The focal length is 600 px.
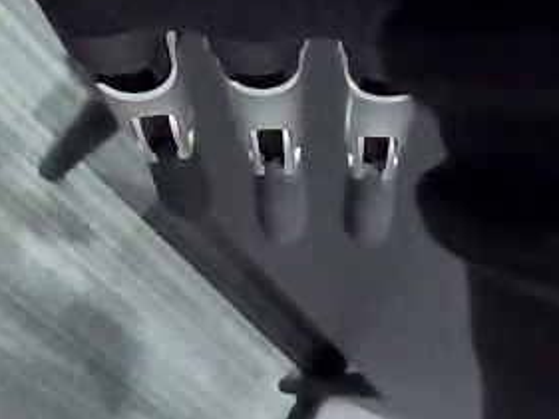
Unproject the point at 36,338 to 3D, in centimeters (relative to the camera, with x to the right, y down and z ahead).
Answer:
(-25.0, 13.9, 67.6)

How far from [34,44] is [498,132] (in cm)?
73.9

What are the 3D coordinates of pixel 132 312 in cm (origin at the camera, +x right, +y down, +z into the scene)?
(-16.8, 12.2, 73.4)

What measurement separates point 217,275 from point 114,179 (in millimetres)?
163

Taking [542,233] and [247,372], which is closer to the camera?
[542,233]

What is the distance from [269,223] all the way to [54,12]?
10.4cm

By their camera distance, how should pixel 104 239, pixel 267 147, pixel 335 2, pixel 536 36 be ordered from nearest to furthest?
pixel 536 36
pixel 335 2
pixel 267 147
pixel 104 239

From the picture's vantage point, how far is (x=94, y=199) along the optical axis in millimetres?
736

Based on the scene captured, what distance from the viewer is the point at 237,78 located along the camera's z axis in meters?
0.147

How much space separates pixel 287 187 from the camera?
0.592 ft

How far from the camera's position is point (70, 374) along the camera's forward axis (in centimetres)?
68.6

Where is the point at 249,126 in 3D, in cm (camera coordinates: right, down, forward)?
(-0.7, -2.1, 16.2)

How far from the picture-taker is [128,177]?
0.760 metres

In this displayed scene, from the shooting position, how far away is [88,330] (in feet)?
2.315

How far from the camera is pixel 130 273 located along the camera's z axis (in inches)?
29.24

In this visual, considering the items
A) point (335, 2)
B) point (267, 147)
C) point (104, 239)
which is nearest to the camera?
point (335, 2)

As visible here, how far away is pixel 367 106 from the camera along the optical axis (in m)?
0.141

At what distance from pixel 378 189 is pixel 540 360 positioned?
0.123 m

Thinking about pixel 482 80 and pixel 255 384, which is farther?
pixel 255 384

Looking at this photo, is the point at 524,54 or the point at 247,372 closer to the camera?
the point at 524,54

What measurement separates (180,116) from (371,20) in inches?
3.34

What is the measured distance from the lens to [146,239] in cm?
75.9

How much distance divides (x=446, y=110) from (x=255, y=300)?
77.2 cm
